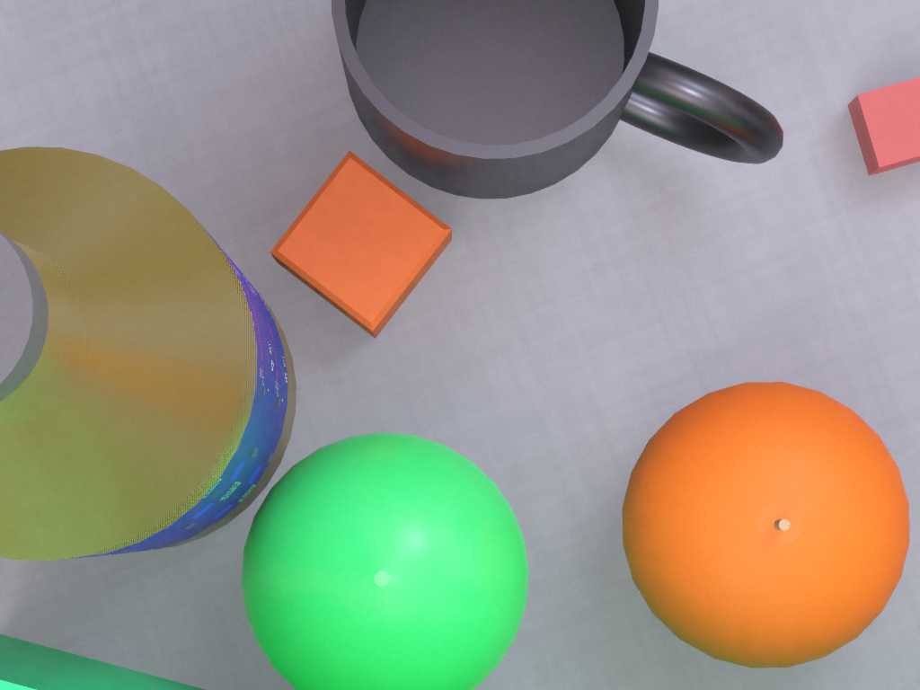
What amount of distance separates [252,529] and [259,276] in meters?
0.074

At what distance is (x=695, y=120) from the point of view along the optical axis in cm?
71.7

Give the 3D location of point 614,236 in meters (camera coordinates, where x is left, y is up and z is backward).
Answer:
(-0.038, 0.027, -0.743)

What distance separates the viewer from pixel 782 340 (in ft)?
2.432

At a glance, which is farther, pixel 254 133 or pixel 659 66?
pixel 254 133

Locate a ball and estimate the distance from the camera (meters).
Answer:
(384, 569), 0.671 meters

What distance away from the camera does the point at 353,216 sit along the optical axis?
0.712 metres

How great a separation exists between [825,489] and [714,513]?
0.025 metres

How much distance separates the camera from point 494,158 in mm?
660

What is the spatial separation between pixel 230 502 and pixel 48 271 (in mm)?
197

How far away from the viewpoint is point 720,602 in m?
0.682

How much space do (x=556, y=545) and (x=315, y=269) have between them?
9.2 cm

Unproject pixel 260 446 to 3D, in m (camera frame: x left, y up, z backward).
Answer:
(0.043, -0.022, -0.646)

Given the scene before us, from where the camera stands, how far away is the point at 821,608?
2.237 feet

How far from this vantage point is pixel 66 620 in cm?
73.7

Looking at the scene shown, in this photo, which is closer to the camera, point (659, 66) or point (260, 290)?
point (659, 66)

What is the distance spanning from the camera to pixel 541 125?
0.740 metres

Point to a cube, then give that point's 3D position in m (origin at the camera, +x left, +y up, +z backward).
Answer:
[362,244], at (0.023, 0.024, -0.712)

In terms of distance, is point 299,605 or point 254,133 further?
point 254,133
